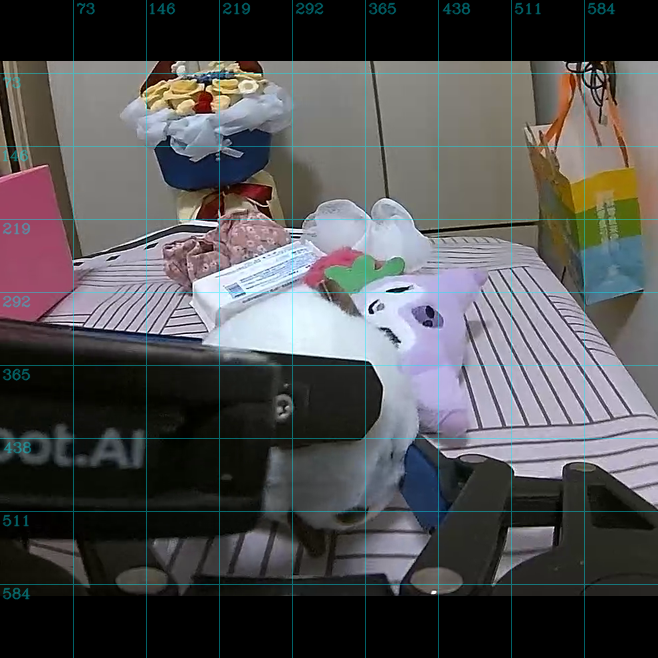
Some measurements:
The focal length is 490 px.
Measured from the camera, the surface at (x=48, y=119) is 44.0 in away.
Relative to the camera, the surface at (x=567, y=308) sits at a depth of 11.4 in.
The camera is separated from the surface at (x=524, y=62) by 35.4 in.
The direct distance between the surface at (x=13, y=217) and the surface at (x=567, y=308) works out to 15.3 in.
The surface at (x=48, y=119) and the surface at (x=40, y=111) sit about 1.5 in from each other.
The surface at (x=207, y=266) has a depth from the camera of 13.3 in.
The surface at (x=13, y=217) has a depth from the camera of 12.1 in.
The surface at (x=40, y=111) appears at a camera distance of 42.5 in.
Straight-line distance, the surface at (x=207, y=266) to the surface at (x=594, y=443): 10.5 in.
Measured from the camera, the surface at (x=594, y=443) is 6.9 in away.
